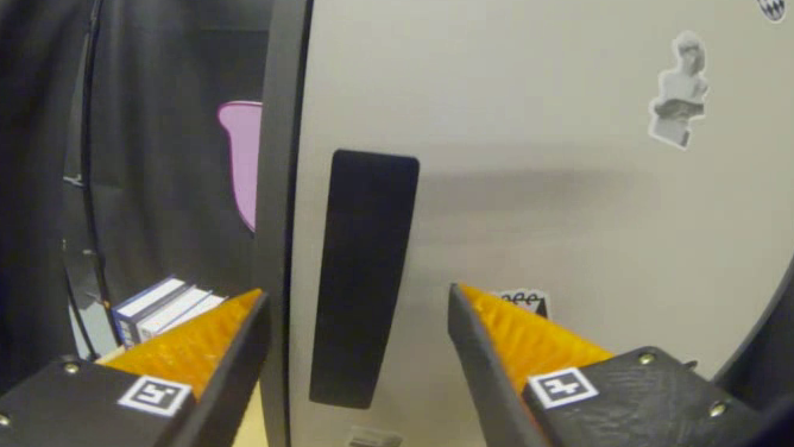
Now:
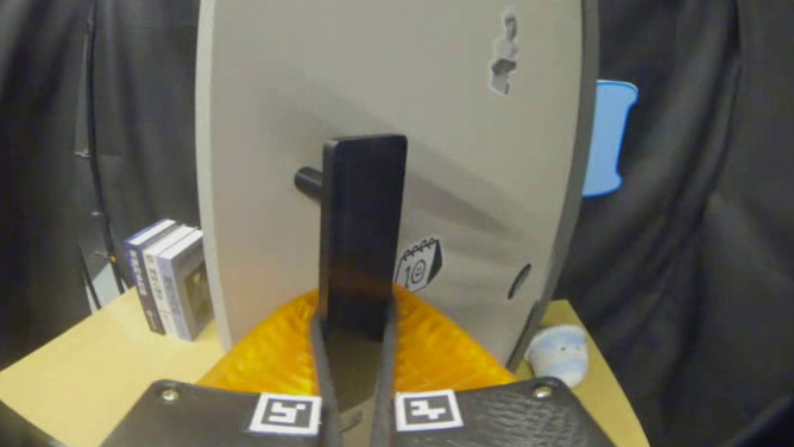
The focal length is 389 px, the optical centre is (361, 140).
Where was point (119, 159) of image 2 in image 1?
[118, 190]
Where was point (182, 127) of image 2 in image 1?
[198, 156]
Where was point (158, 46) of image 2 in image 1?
[174, 53]
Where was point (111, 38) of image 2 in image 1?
[117, 39]
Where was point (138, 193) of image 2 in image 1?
[140, 233]
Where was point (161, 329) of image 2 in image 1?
hidden
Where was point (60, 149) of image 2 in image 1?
[46, 171]
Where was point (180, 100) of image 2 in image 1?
[197, 122]
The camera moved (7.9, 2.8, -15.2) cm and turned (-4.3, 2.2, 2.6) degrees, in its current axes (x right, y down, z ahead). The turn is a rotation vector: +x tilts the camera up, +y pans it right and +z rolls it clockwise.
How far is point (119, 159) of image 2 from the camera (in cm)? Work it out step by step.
Same point in image 1: (118, 190)
Lens distortion: too large to triangulate
Depth by eye ≈ 71.4 cm
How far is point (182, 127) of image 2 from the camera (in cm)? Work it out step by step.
Same point in image 1: (198, 156)
Lens distortion: too large to triangulate
Depth by eye ≈ 71.5 cm
